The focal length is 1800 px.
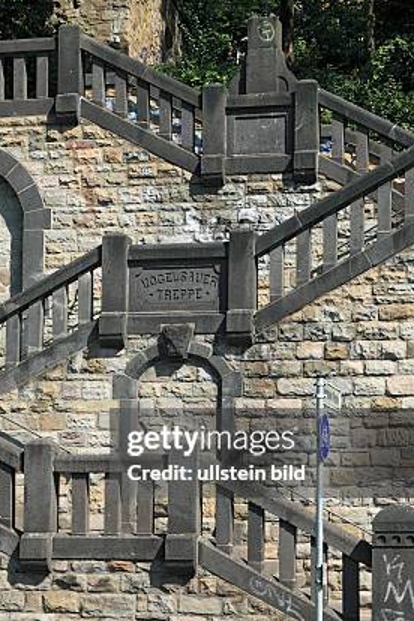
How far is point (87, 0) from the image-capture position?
101ft

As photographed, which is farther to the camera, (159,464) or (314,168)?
(314,168)

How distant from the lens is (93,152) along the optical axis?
23.2m

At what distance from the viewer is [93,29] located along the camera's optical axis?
30.6m

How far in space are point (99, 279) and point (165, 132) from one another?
2198 millimetres

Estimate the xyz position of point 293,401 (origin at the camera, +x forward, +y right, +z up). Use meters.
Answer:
(19.16, 0.92, -0.97)

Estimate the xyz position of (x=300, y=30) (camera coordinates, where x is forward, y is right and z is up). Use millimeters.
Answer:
(33625, 1755, 5238)

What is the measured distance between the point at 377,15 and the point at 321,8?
112 centimetres

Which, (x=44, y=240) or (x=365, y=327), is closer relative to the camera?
(x=365, y=327)

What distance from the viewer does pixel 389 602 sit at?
15987 millimetres

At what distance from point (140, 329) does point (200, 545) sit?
13.0 feet

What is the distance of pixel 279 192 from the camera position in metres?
22.3

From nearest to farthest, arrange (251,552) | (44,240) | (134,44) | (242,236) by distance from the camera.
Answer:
(251,552)
(242,236)
(44,240)
(134,44)

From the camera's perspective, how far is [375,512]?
1882 cm

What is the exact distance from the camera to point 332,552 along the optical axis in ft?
60.4

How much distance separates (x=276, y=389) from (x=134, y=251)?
2203mm

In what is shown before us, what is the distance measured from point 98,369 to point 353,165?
465 centimetres

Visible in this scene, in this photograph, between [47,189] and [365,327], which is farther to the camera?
[47,189]

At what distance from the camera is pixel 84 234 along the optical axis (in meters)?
23.0

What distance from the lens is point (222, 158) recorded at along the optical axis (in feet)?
73.5

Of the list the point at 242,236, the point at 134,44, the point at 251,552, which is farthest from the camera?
the point at 134,44

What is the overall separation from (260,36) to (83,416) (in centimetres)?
593

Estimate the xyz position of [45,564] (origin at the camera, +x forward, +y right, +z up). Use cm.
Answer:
(1657, -149, -235)
